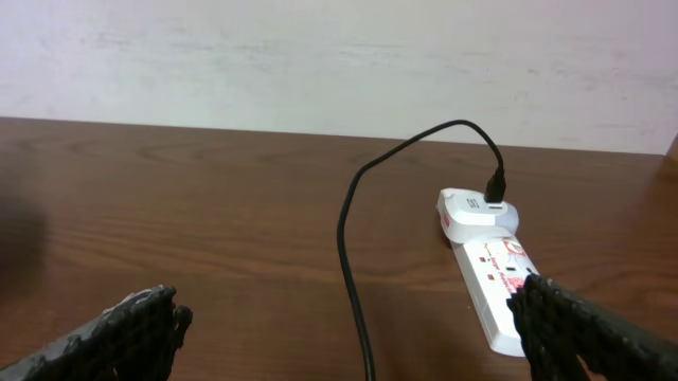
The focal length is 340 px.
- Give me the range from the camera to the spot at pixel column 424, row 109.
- About 58.5 cm
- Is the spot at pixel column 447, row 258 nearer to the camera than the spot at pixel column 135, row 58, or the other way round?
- The spot at pixel column 447, row 258
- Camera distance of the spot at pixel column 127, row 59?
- About 56.2 cm
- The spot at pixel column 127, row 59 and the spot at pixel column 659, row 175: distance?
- About 87.3 cm
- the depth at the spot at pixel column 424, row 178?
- About 49.4 cm
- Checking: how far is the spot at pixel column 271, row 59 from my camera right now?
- About 55.3 cm
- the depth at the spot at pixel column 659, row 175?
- About 53.4 cm
